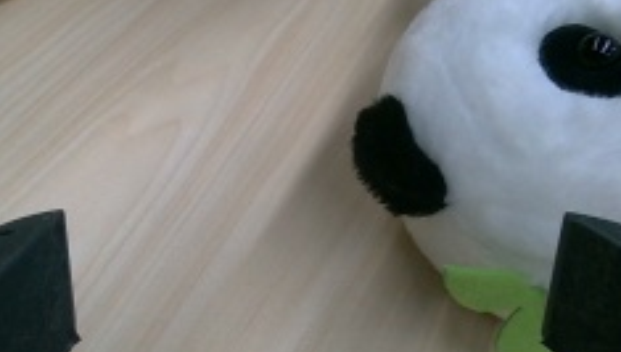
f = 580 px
(1) The surface at [558, 19] is how far from the surface at [585, 273]?
Solution: Approximately 10.4 cm.
(2) Range to the surface at [590, 146]?
Solution: Approximately 15.2 cm.
(3) Find the depth of the surface at [93, 223].
Solution: Approximately 21.3 cm.
(4) Depth to the surface at [532, 78], please.
Solution: Approximately 16.2 cm.
